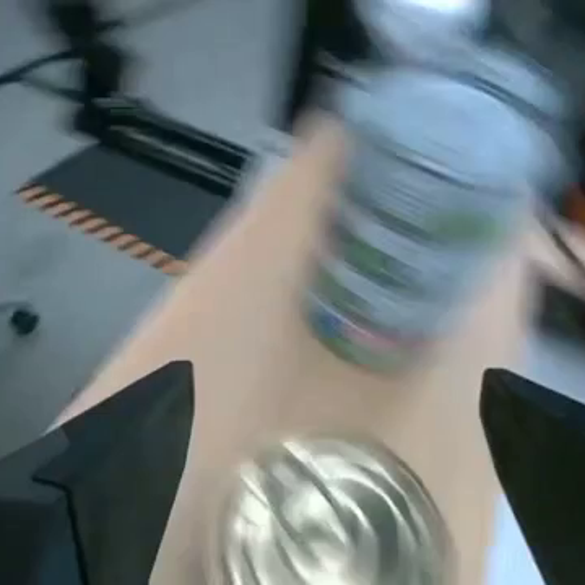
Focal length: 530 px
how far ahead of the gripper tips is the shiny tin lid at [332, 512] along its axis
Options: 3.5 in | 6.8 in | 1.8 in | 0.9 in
1.8 in
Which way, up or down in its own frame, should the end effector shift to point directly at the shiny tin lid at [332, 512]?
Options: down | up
down
